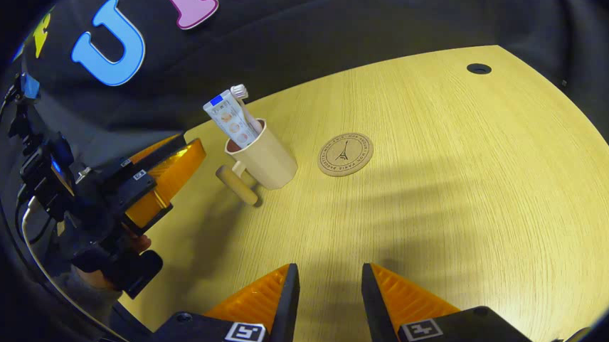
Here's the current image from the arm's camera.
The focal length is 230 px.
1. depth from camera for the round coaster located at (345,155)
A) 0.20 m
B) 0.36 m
B)
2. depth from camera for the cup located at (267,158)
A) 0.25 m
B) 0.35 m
B)
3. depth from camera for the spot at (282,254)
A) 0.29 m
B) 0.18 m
A)
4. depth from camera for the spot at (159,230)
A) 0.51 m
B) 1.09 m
A)
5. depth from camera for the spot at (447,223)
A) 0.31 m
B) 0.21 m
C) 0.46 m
B)
